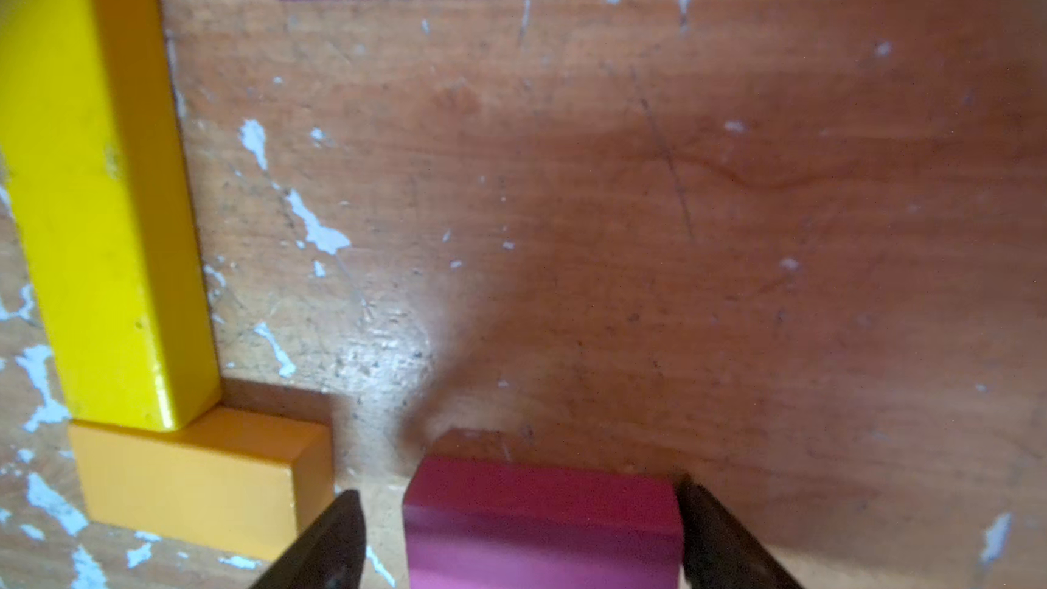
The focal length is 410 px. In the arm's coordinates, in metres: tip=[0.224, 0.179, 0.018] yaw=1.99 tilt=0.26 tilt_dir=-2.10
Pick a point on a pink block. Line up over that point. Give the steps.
Pink block: pixel (539, 542)
Spot straight below the gripper: (525, 511)
Offset right in the picture ≈ 0.004 m
Offset up in the picture ≈ 0.001 m
Picture right, in the arm's axes = (cos(yaw), sin(yaw)) = (cos(1.99), sin(1.99)) = (-0.407, 0.913)
Picture up, in the arm's axes = (-sin(yaw), cos(yaw)) = (-0.913, -0.407)
Move = offset right * picture right + offset up * picture up = 0.004 * (-0.407, 0.913) + 0.001 * (-0.913, -0.407) = (-0.003, 0.003) m
Target = tip + move = (0.224, 0.179) + (-0.003, 0.003) = (0.221, 0.182) m
Length of the move = sqrt((-0.003)^2 + 0.003^2) = 0.004 m
Lined up already (within 0.02 m)? 0.004 < 0.02, so yes
